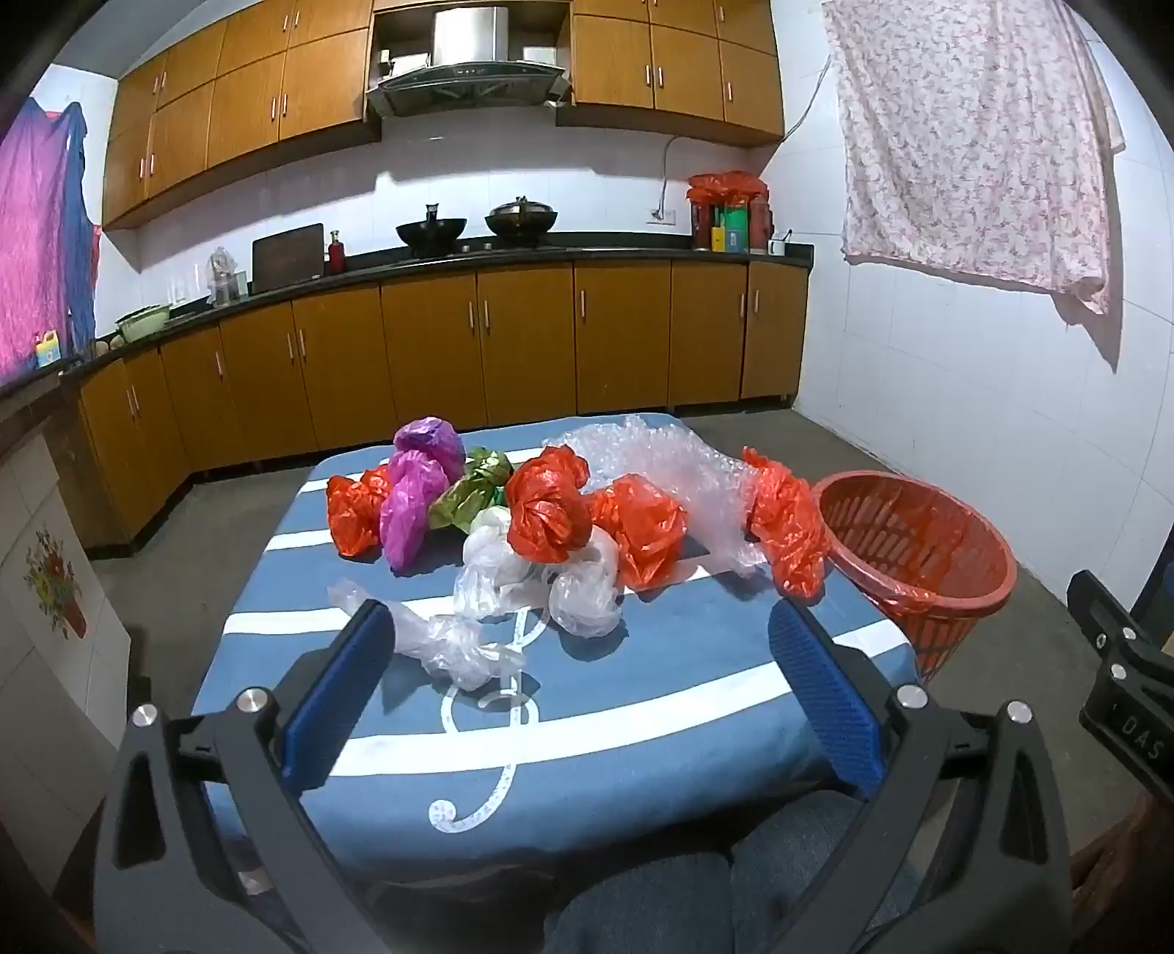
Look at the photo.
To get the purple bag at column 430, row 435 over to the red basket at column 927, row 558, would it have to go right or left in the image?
right
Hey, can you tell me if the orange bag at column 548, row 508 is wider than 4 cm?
yes
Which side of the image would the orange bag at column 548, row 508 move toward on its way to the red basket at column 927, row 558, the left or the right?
right
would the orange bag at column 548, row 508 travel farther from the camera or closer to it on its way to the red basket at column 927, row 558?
farther
